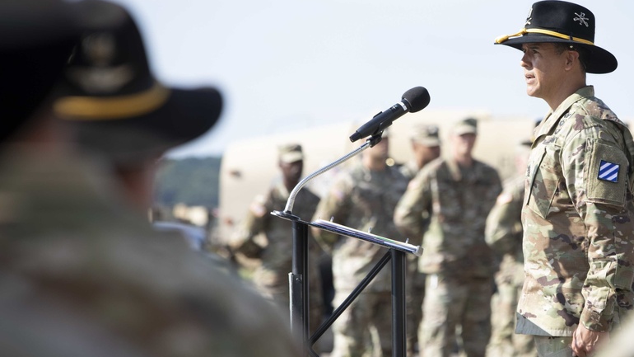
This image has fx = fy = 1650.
Measured end to end, the black microphone at [393, 113] is approximately 0.18 m.
